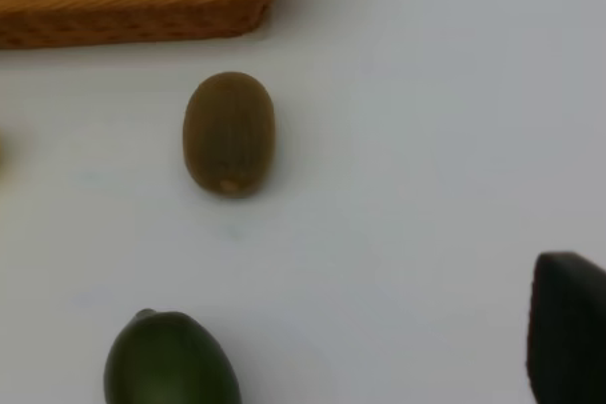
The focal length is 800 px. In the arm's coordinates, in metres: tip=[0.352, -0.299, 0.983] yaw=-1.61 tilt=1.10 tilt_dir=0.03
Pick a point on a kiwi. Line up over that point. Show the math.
Kiwi: at (227, 132)
Going straight down, the gripper lands: below the image
Offset right in the image ≈ -0.033 m
Offset up in the image ≈ 0.218 m
Image right, in the arm's axes = (cos(yaw), sin(yaw)) = (cos(-1.61), sin(-1.61)) = (-0.039, -0.999)
Image up, in the arm's axes = (-sin(yaw), cos(yaw)) = (0.999, -0.039)
Move = offset right × image right + offset up × image up = -0.033 × (-0.039, -0.999) + 0.218 × (0.999, -0.039) = (0.219, 0.024) m
Target = tip + move = (0.352, -0.299) + (0.219, 0.024) = (0.571, -0.275) m
Distance to move = √(0.219² + 0.024²) = 0.220 m
Lined up already (within 0.02 m)? 0.220 ≥ 0.02, so no
